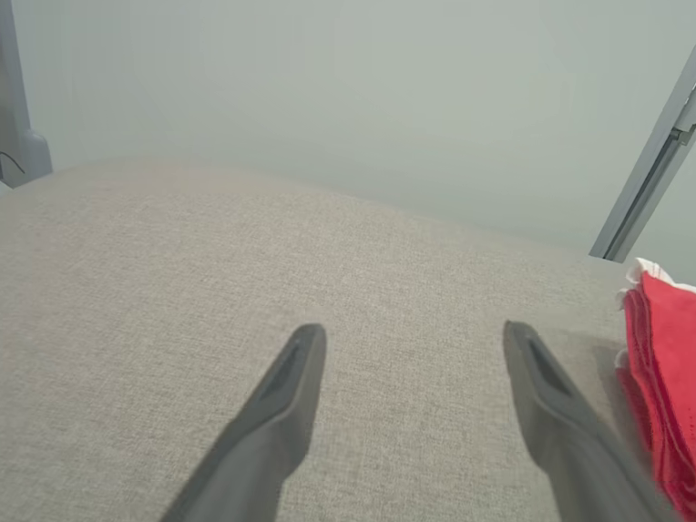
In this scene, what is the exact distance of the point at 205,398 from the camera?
8.60 inches

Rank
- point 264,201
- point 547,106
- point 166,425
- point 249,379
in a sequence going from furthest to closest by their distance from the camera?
point 547,106
point 264,201
point 249,379
point 166,425

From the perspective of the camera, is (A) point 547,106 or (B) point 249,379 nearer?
(B) point 249,379

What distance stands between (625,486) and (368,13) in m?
0.706

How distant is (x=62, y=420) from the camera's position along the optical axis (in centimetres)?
20.4

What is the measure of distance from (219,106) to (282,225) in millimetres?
446

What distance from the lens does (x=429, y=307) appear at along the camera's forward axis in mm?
302

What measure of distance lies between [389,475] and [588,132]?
663mm

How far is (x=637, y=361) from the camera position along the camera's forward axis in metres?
0.222

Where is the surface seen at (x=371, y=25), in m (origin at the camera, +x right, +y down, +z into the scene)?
(0.035, -0.328, 0.661)

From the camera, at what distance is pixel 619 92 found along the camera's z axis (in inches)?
24.96

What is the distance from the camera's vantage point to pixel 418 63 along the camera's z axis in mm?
672

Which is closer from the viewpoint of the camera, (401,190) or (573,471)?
(573,471)

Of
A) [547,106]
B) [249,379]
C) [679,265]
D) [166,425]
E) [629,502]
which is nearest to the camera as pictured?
[629,502]

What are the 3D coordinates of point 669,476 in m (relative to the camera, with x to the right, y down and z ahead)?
(0.150, 0.101, 0.180)

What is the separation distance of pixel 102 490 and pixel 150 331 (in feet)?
0.298

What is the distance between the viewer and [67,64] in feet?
2.493

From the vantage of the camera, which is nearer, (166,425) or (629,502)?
(629,502)

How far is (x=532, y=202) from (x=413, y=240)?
0.426m

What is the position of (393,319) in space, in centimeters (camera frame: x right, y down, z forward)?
(2.9, 3.8, 28.5)

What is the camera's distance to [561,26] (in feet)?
2.012

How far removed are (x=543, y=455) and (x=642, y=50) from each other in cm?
73.6

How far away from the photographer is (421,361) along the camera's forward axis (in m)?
0.254
